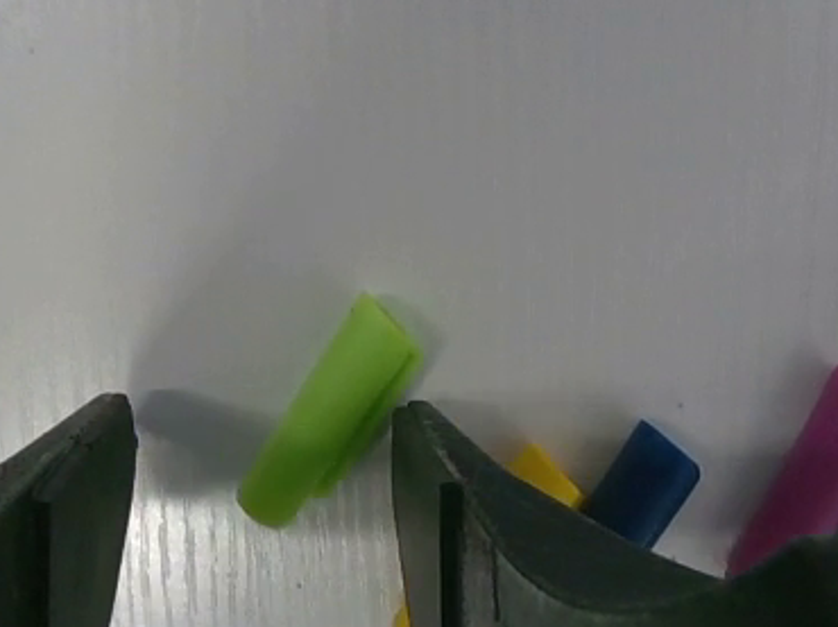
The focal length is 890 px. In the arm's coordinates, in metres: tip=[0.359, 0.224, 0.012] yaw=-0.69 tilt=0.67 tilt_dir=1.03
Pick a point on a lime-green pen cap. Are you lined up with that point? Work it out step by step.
Lime-green pen cap: pixel (331, 410)
Where the gripper would land if lowered vertically: (277, 411)
Offset right in the image ≈ 0.010 m
Offset up in the image ≈ 0.002 m
Image right, in the arm's axes = (cos(yaw), sin(yaw)) = (cos(-0.69), sin(-0.69)) = (0.771, -0.637)
Image up, in the arm's axes = (-sin(yaw), cos(yaw)) = (0.637, 0.771)
Move = offset right * image right + offset up * image up = 0.010 * (0.771, -0.637) + 0.002 * (0.637, 0.771) = (0.009, -0.005) m
Target = tip + move = (0.359, 0.224) + (0.009, -0.005) = (0.368, 0.219) m
Distance to move = sqrt(0.009^2 + (-0.005)^2) = 0.010 m
Lined up (within 0.02 m)? 0.010 < 0.02, so yes
